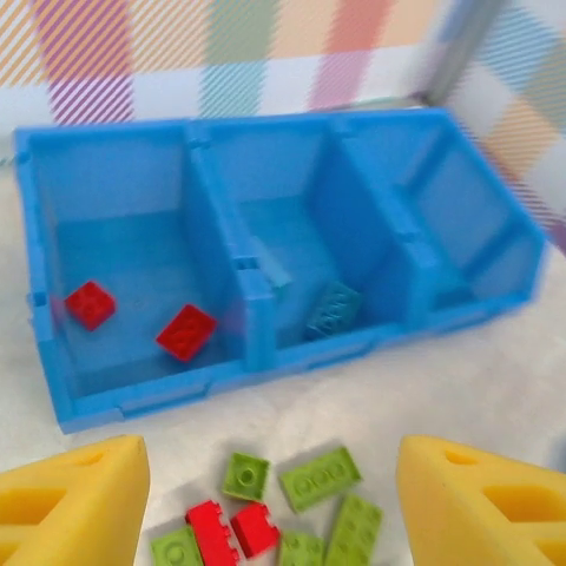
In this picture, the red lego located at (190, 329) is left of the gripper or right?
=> left
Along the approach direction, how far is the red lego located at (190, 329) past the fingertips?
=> 11.1 in
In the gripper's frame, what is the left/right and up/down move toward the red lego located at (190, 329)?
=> left 2.7 in, then down 5.6 in
